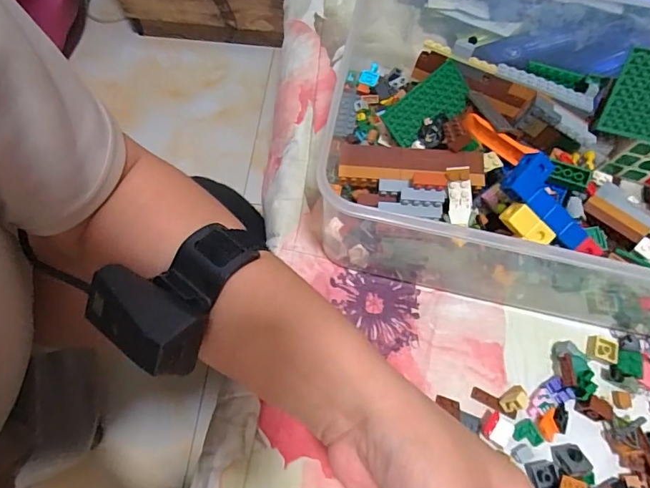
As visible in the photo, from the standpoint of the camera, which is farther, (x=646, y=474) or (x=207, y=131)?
(x=207, y=131)

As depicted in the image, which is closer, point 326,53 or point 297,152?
point 297,152

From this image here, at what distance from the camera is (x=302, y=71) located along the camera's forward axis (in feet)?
1.472

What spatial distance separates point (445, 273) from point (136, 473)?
0.639m

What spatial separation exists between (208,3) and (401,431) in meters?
0.994

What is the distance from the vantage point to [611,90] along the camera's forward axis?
35.6cm

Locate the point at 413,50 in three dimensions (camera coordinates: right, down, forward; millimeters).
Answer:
(90, -198, 455)

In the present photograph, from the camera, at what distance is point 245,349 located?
9.58 inches

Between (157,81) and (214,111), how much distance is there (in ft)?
0.553

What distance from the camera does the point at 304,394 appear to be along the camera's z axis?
0.233 metres

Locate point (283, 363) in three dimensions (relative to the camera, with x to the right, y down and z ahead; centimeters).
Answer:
(-2.2, 5.9, 23.6)

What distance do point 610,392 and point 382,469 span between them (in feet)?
0.749

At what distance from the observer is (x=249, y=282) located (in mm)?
251

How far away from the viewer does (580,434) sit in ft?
1.085

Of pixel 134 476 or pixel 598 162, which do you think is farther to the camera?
pixel 134 476

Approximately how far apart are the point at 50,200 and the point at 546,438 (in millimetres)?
349

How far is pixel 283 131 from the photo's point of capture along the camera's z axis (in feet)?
1.400

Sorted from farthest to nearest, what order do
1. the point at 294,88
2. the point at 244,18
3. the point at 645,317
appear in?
the point at 244,18 → the point at 294,88 → the point at 645,317

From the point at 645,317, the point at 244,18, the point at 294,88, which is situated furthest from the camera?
the point at 244,18

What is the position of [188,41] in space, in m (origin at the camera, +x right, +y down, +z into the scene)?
(-0.336, -0.499, 1.067)

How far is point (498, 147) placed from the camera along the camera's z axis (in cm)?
37.7

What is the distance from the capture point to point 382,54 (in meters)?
0.453

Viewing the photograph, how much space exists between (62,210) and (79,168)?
2.9 cm
